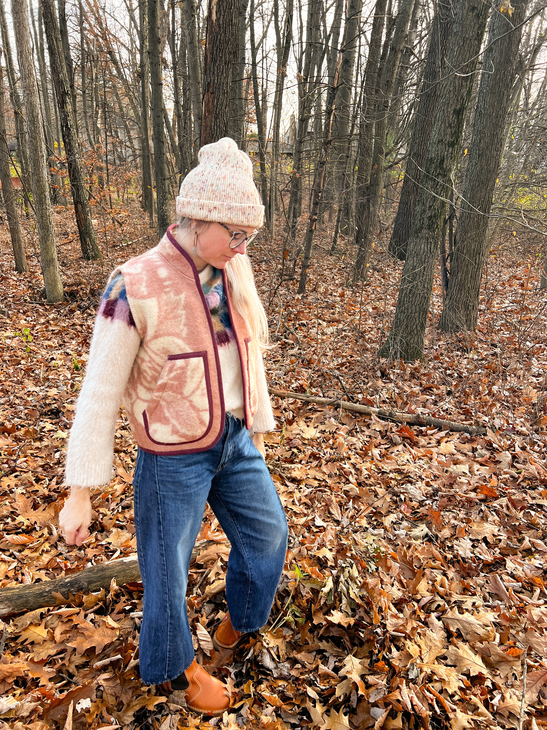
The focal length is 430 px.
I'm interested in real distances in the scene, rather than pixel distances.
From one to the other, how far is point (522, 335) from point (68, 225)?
14.9 metres

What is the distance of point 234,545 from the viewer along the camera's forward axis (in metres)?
1.95

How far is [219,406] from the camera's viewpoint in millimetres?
1608

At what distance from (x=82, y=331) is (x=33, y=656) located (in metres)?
5.63

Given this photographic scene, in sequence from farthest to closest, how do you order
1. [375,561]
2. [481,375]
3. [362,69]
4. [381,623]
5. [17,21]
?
[362,69] → [17,21] → [481,375] → [375,561] → [381,623]

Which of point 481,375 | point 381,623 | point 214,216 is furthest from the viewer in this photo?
point 481,375

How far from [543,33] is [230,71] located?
8593 millimetres

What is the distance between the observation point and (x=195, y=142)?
814cm

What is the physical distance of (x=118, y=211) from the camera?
590 inches

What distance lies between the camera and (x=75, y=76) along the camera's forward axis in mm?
21172

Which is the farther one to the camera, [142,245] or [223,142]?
[142,245]

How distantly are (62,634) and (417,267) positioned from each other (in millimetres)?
5380

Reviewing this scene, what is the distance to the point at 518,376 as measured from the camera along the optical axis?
17.9ft

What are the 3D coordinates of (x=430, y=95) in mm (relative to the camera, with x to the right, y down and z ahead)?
(3409, -5854, 9391)

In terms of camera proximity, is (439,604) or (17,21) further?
(17,21)

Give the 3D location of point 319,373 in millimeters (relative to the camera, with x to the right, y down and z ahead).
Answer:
(610, 106, 5680)

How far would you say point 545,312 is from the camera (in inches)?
284

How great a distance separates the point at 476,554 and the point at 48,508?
10.2 ft

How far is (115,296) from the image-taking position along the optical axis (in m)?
1.46

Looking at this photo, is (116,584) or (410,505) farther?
(410,505)

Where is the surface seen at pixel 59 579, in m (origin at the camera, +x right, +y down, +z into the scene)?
(-1.23, 1.23, 2.48)

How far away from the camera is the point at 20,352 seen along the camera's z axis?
6.09 m

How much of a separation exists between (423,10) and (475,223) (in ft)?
30.1
